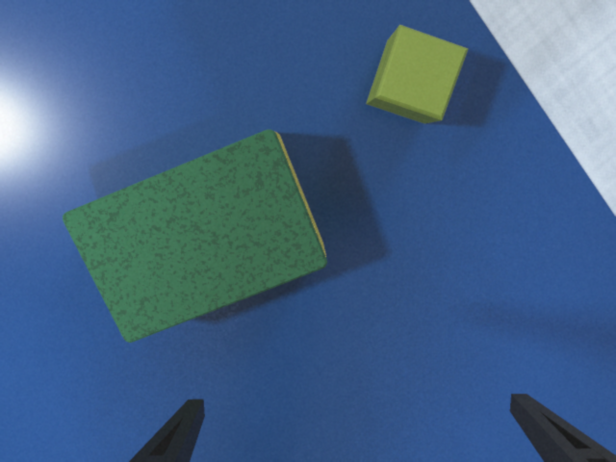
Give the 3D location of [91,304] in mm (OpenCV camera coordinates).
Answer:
(-119, 41, 240)

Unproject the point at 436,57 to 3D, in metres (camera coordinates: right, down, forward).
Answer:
(0.055, -0.075, 0.187)

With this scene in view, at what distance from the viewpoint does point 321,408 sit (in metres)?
0.253

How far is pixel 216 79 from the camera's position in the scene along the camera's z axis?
218 mm

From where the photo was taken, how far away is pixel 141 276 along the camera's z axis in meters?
0.198

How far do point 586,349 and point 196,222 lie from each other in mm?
227

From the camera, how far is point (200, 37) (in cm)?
21.4

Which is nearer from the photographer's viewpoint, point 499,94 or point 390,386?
point 499,94

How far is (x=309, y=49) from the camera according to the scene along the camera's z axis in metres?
0.216

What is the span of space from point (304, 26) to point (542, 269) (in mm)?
180

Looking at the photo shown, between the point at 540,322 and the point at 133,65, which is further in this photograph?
the point at 540,322

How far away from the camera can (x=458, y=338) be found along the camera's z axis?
0.807 feet

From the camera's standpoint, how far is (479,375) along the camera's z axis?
25.0 centimetres

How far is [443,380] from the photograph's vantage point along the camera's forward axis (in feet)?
0.823

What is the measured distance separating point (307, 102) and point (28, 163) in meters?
0.147

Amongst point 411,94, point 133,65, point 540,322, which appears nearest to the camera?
point 411,94

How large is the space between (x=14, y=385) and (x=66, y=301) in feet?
0.200

